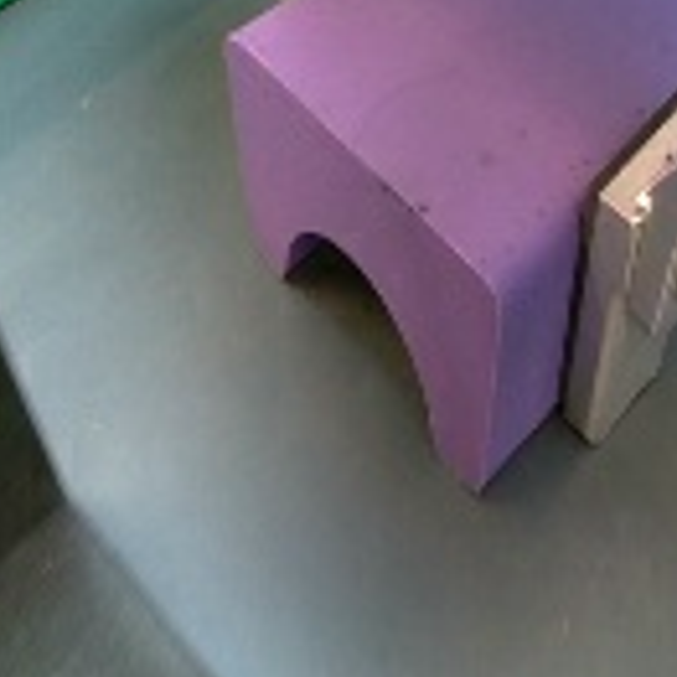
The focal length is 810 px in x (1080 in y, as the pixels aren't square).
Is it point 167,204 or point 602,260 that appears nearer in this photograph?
point 602,260

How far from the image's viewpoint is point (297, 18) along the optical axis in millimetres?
132

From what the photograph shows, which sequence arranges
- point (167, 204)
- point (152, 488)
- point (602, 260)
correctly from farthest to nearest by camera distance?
1. point (167, 204)
2. point (152, 488)
3. point (602, 260)

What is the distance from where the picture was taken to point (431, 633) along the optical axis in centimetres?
11.5

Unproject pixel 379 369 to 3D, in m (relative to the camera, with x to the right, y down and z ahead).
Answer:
(0.007, 0.004, 0.140)

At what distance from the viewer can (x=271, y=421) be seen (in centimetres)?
13.6

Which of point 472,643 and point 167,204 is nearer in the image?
point 472,643

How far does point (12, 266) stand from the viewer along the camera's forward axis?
0.157 m

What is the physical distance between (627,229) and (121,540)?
8.2 centimetres

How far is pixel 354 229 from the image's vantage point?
0.404 ft

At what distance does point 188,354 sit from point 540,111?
6.7 centimetres

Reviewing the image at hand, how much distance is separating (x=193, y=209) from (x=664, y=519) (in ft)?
0.321

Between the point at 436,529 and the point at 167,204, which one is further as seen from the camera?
the point at 167,204

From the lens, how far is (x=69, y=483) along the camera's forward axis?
0.132 m

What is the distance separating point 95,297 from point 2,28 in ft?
0.240

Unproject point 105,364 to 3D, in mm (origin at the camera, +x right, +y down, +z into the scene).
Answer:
(-40, 4, 144)

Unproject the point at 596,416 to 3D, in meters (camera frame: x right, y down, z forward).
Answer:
(0.041, 0.009, 0.124)

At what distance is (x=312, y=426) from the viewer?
0.135m

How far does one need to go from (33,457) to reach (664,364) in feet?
0.334

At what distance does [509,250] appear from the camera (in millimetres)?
103

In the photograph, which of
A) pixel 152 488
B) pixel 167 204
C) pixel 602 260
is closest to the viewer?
pixel 602 260

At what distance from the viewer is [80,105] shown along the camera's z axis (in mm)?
181
